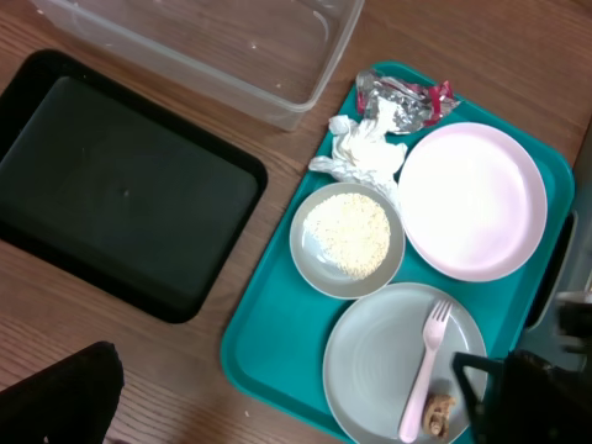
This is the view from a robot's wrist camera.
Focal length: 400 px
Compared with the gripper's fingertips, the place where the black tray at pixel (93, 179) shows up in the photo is higher.
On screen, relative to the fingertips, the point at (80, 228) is higher.
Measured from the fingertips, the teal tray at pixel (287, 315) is 35.2 cm away.
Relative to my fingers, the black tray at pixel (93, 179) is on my left.
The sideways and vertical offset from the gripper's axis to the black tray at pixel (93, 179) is 23.4 cm to the left and 7.4 cm down.
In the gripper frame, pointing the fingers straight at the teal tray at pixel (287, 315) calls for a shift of 2.6 cm to the left and 21.2 cm down.
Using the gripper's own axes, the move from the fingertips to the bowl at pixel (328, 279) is 1.8 cm to the right, 17.4 cm down and 29.4 cm forward.
